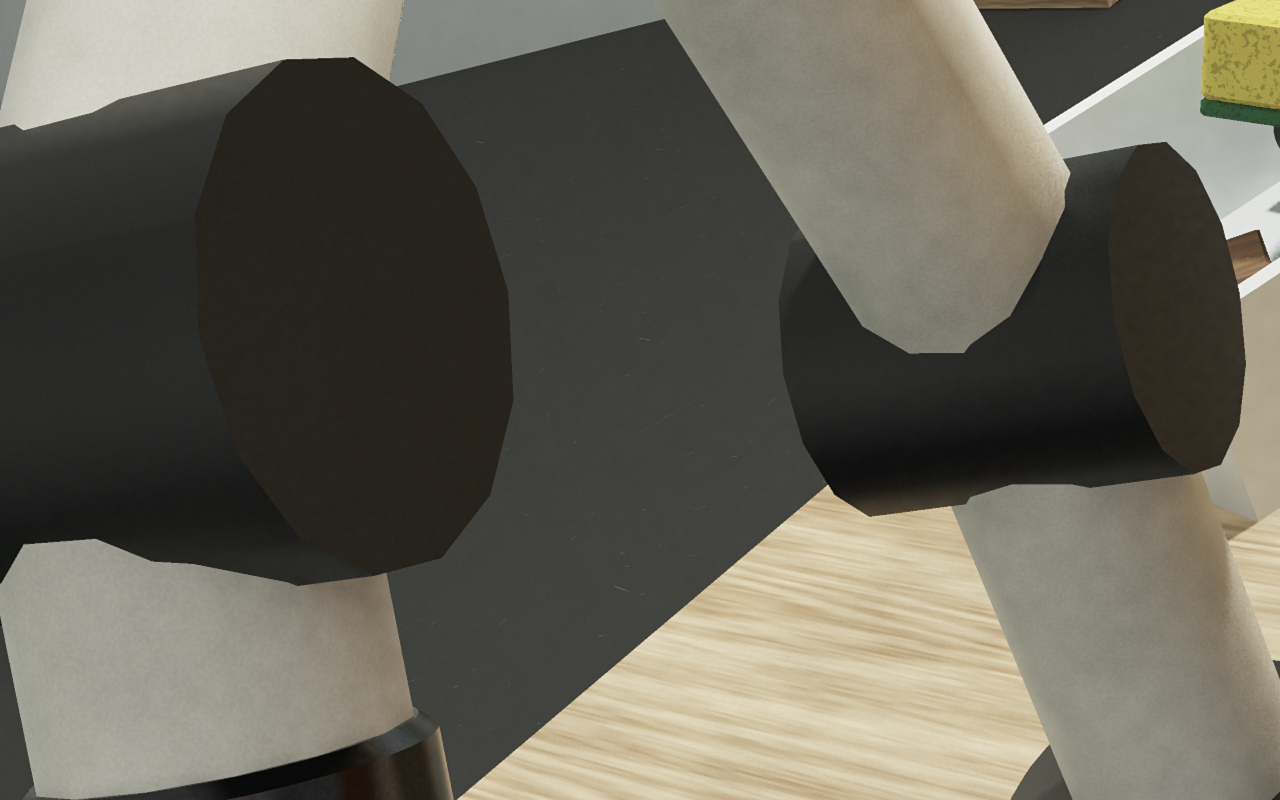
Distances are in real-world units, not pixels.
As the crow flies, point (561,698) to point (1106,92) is five feet.
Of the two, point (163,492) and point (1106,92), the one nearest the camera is point (163,492).
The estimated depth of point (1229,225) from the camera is four feet.
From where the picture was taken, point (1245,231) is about four feet away.
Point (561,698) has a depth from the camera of nine feet.
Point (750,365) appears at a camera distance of ten feet.
